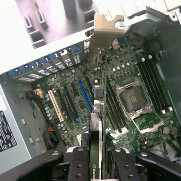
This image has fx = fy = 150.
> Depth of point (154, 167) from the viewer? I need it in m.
Around 0.089 meters
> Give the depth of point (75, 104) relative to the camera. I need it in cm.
Around 39.5 centimeters
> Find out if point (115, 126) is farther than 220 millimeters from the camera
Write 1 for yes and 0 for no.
1
